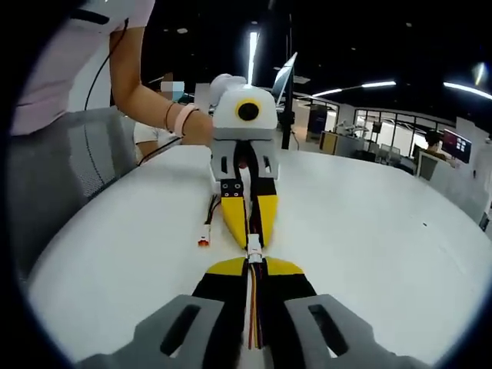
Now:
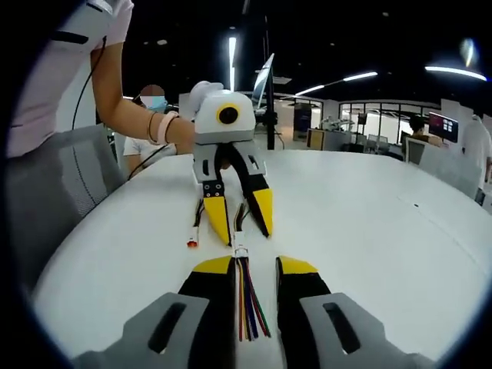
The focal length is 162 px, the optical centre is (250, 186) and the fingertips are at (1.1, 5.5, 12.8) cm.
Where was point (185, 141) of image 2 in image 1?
[202, 135]
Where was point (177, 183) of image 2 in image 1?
[187, 174]
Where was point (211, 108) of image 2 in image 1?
[231, 102]
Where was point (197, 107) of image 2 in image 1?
[217, 100]
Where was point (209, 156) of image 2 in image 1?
[228, 153]
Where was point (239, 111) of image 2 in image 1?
[260, 108]
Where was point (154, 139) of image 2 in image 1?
[170, 130]
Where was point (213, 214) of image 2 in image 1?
[230, 215]
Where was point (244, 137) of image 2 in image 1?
[264, 136]
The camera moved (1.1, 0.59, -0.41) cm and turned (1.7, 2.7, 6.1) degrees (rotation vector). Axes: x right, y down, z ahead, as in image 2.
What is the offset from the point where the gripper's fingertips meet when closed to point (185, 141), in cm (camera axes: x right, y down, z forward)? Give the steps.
Match in image 1: (202, 135)
Lens distortion: small
Without the rotation = (202, 135) rotated by (-1.7, -2.7, -6.1) degrees = (189, 145)
Disparity in x = 189 − 185 = 4 px, too small to triangulate
Depth ≈ 24.0 cm
Right of the camera ≈ -10.6 cm
Down from the camera ≈ -7.3 cm
From the fingertips = (right, down, depth) − fingertips = (-10.6, -7.3, 24.0) − (1.1, 5.5, 12.8) = (-11.7, -12.8, 11.2) cm
Would closing now pinch that exact spot? no
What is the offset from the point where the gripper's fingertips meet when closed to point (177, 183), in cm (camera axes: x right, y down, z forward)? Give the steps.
Match in image 1: (187, 174)
Lens distortion: small
Without the rotation = (187, 174) rotated by (-1.7, -2.7, -6.1) degrees = (177, 186)
Disparity in y = 186 − 183 = 3 px, too small to triangulate
Depth ≈ 30.3 cm
Right of the camera ≈ -14.9 cm
Down from the camera ≈ -0.7 cm
From the fingertips = (right, down, depth) − fingertips = (-14.9, -0.7, 30.3) − (1.1, 5.5, 12.8) = (-16.0, -6.2, 17.5) cm
Would closing now pinch that exact spot? no
